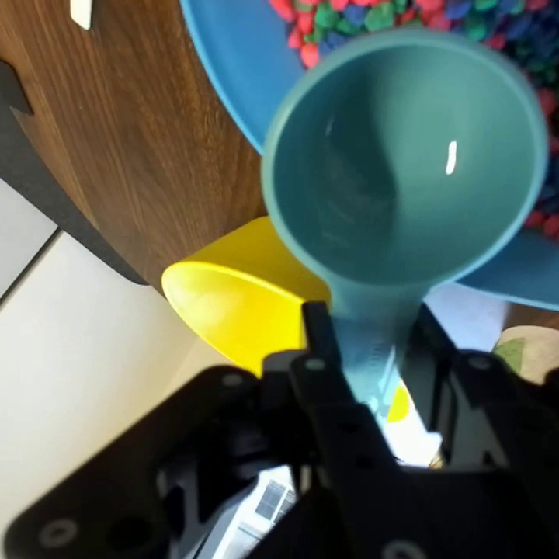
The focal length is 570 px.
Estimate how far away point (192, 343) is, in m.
2.162
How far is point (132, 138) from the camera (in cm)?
37.6
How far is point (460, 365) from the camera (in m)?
0.128
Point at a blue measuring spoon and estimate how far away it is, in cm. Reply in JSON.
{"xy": [404, 154], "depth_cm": 14.6}
